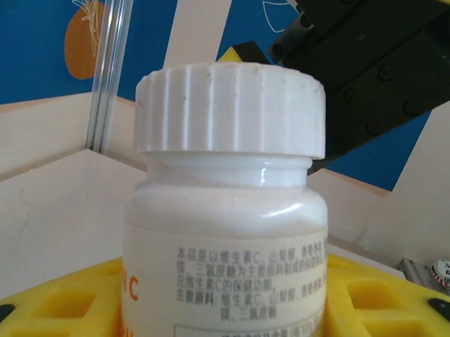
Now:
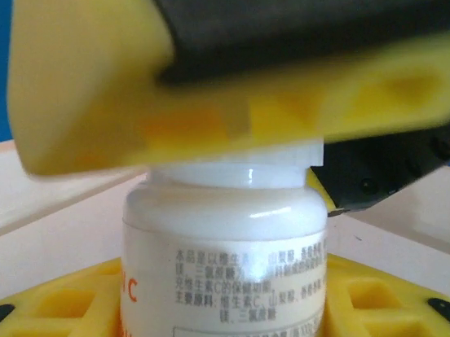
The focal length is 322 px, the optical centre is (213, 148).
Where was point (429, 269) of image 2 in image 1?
hidden
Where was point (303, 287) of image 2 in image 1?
moved
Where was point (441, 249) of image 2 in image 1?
hidden
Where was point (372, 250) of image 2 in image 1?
hidden
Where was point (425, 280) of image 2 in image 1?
hidden
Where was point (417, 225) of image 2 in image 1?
hidden
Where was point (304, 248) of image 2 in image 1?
moved
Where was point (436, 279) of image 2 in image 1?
hidden
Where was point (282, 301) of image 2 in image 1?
moved
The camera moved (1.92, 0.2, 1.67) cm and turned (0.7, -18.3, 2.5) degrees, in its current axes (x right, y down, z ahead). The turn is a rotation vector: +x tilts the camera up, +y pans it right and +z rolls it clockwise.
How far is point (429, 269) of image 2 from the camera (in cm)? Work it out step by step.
In image 1: hidden, so can't triangulate
Depth ≈ 47.1 cm
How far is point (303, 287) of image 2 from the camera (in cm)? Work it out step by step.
In image 1: it moved, so can't triangulate
Depth ≈ 5.8 cm
